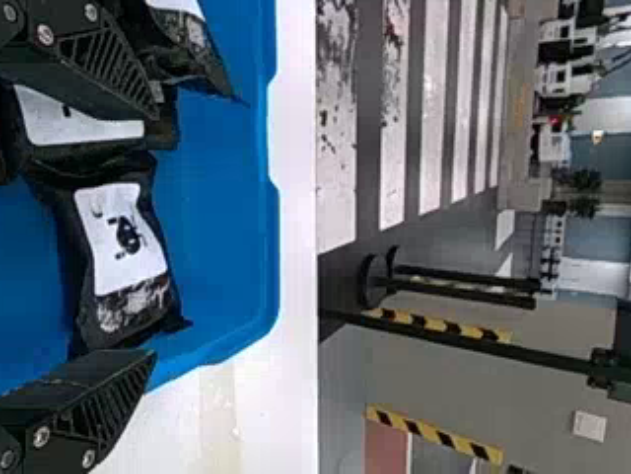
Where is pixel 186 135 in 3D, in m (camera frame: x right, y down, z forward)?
(-0.105, -0.083, 0.345)

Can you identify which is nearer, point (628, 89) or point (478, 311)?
point (478, 311)

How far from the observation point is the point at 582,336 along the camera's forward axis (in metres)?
2.183

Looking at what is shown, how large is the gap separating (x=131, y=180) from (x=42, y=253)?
0.230ft

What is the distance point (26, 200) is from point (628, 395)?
171.2cm

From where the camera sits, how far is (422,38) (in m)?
2.948

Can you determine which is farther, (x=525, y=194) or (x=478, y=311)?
(x=525, y=194)

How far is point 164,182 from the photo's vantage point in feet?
1.107

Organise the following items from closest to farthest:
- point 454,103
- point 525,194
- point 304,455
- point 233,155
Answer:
1. point 233,155
2. point 304,455
3. point 454,103
4. point 525,194

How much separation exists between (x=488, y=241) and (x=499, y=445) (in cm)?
393.5

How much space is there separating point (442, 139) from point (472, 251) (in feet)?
6.289

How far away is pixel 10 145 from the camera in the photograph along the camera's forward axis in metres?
0.220

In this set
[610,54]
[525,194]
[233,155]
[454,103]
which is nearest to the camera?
[233,155]

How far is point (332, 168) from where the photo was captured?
2.064m

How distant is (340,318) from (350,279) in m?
0.601

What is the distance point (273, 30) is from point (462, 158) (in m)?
4.205

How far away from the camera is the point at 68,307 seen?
0.276m

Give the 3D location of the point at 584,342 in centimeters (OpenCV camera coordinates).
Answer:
(134.8, 53.0, 214.1)

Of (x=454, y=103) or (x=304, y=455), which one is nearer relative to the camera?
(x=304, y=455)

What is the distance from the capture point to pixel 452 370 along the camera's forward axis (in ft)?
7.657

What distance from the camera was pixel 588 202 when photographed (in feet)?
36.169

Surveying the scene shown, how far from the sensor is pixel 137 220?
0.279 meters

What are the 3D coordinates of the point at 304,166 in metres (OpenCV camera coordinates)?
(-0.013, -0.082, 0.498)
